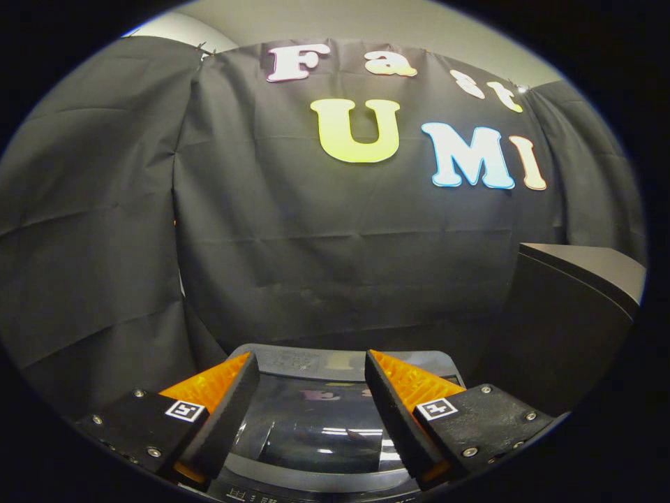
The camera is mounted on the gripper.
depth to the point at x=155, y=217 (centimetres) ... 50.2
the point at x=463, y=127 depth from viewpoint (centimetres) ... 66.5
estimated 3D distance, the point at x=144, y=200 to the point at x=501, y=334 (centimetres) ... 143.5
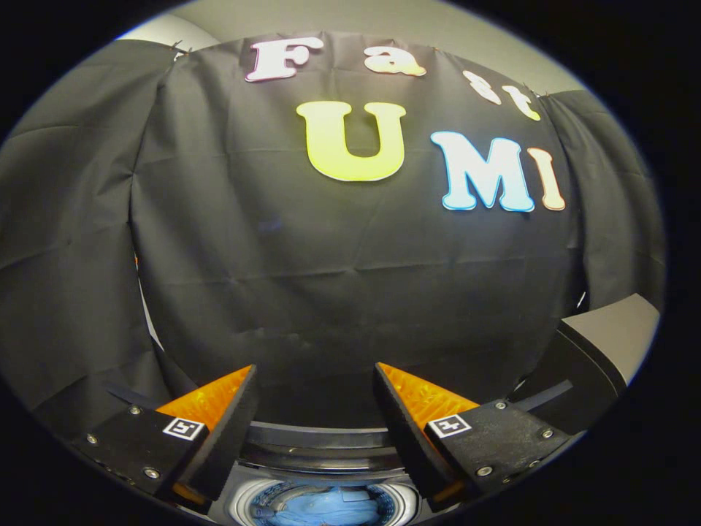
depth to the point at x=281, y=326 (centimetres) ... 61.8
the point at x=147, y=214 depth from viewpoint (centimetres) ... 42.6
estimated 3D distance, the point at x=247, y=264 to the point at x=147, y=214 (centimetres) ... 31.5
